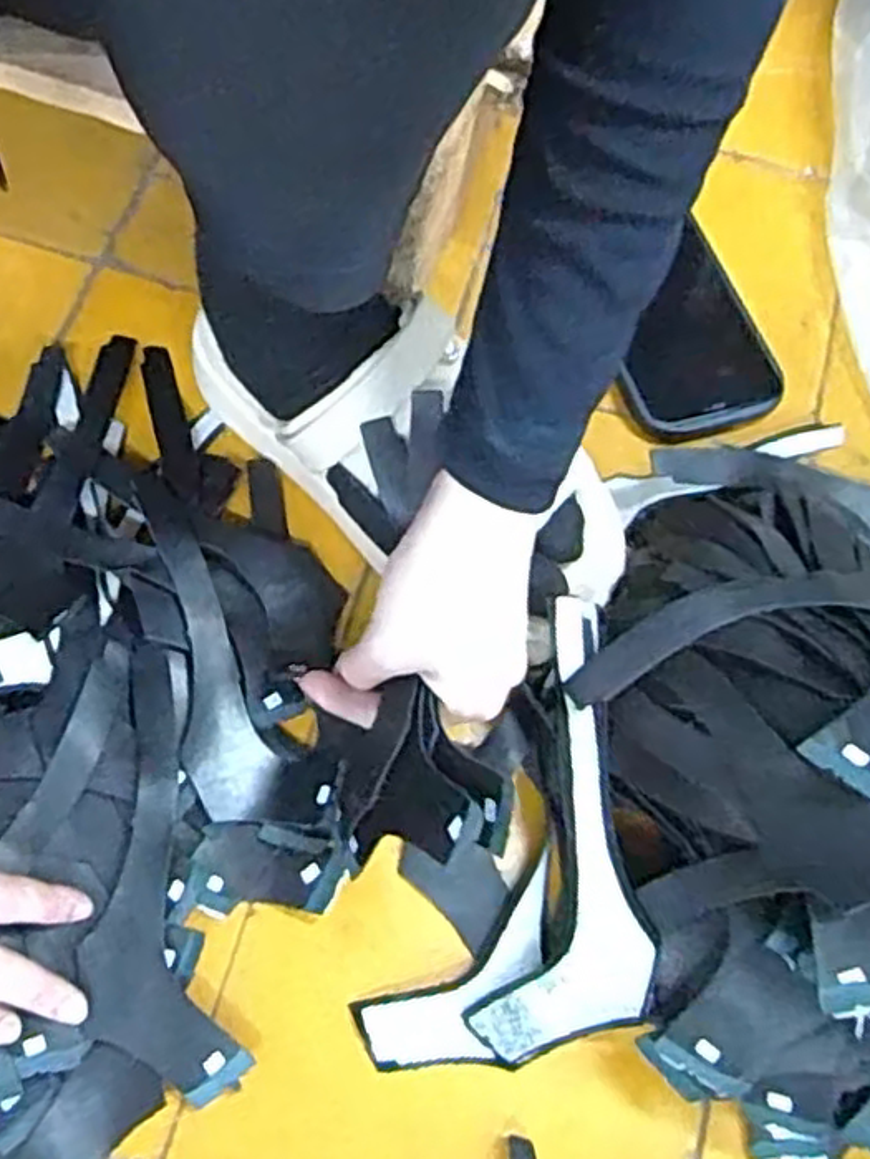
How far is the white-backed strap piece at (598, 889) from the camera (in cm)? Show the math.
Endpoints: (595, 607), (500, 1058)
Physical span ≈ 19.2 cm
Span in pixels = sqrt((595 - 500)^2 + (1058 - 607)^2) = 461 px
Focal length ≈ 1010 px
Distance from the camera = focal length * physical span / span in pixels = 1010 * 19.2 / 461 = 42.1 cm
